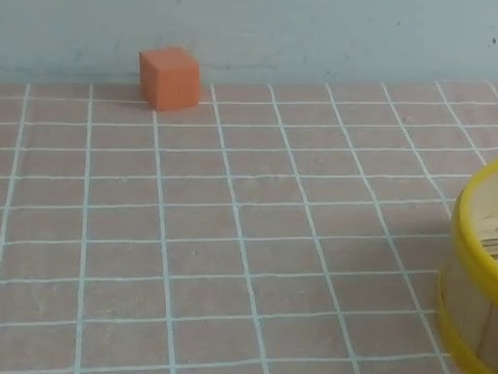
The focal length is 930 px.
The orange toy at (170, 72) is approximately 4 cm in width.
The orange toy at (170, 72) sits 68 cm from the camera.
